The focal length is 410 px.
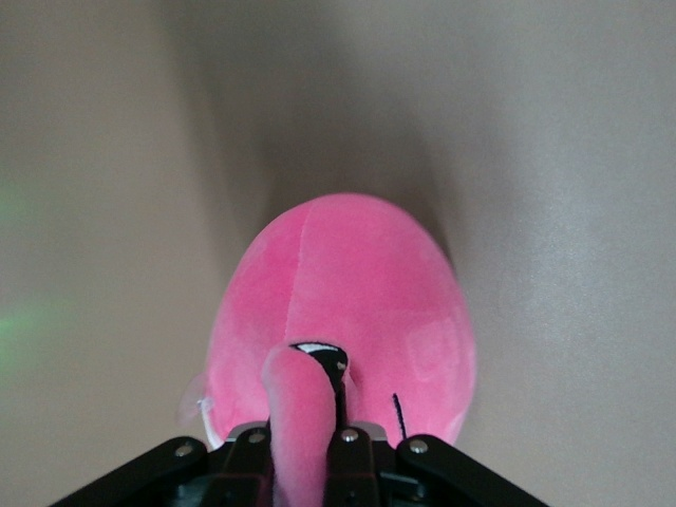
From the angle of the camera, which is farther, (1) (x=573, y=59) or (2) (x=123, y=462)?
(2) (x=123, y=462)

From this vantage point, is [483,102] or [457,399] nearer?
[457,399]

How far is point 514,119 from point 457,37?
6.4 cm

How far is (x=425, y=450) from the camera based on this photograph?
4.24 inches

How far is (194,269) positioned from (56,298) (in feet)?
0.579

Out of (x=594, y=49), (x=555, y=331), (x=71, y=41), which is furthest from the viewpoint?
(x=71, y=41)

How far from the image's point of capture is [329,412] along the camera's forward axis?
12.4cm

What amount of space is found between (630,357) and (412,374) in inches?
6.65

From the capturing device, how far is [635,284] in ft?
0.813

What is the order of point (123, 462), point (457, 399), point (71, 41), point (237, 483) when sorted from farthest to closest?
point (123, 462) → point (71, 41) → point (457, 399) → point (237, 483)

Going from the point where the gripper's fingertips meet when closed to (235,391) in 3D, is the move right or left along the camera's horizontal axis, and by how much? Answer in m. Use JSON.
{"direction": "left", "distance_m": 0.036}

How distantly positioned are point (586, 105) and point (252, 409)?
25.0 cm

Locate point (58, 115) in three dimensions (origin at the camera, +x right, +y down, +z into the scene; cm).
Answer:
(-26.0, -12.9, 37.3)

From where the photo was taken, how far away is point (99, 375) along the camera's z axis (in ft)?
1.336

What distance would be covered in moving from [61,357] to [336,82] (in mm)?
391

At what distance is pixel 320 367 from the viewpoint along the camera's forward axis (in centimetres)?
13.7

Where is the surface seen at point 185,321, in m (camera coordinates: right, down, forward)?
(-0.138, 0.059, 0.362)

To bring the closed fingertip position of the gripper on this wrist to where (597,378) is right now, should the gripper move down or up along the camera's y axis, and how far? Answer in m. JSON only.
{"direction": "down", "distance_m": 0.020}

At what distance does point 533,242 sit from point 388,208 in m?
0.106

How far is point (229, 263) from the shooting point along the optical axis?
338 mm

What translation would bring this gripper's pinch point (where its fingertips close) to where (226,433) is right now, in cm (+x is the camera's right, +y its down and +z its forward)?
(-4.0, 2.0, 1.9)

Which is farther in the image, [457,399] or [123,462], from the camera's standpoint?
[123,462]

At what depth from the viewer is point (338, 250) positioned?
19.2 centimetres

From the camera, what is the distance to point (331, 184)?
11.81 inches

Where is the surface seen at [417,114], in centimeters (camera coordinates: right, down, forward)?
(5.2, -9.4, 27.3)

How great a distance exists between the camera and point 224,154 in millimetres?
324

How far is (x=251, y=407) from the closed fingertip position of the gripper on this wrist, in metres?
0.027
